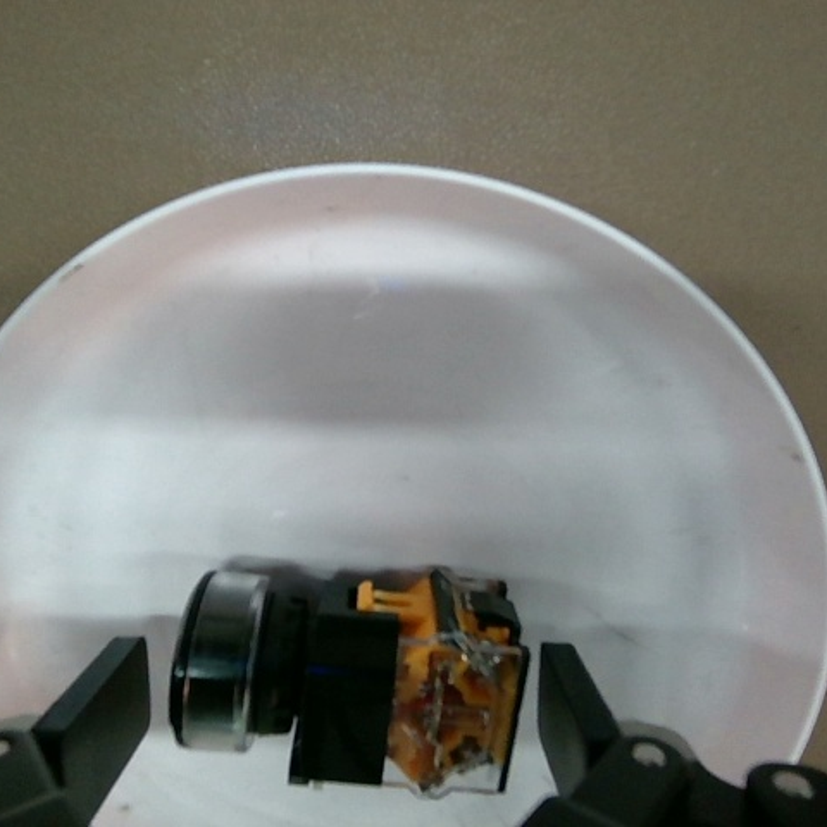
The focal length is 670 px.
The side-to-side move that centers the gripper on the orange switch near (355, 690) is 0.3 centimetres right.
